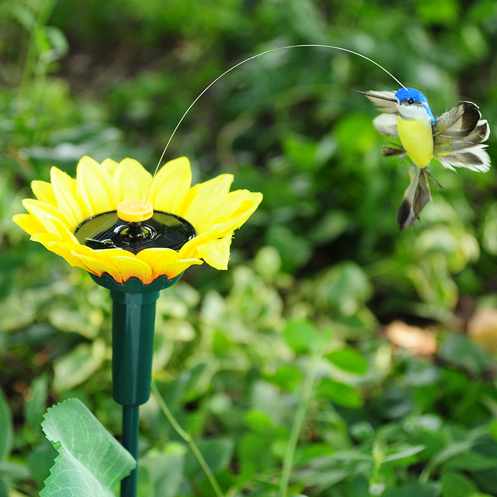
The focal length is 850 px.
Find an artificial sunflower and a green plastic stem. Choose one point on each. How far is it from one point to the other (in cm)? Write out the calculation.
Artificial sunflower: pixel (164, 197), depth ≈ 61.5 cm
Green plastic stem: pixel (133, 346), depth ≈ 57.4 cm
Gap across the image ≈ 10.4 cm
Depth gap = 61.5 − 57.4 = 4.1 cm
Straight-line distance = √(gap across the image² + depth gap²) = √(10.4² + 4.1²) = 11.2 cm
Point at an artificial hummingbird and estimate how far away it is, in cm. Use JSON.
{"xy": [428, 141], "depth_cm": 54.9}
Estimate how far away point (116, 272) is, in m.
0.538
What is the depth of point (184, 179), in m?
0.618
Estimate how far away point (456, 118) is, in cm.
53.6
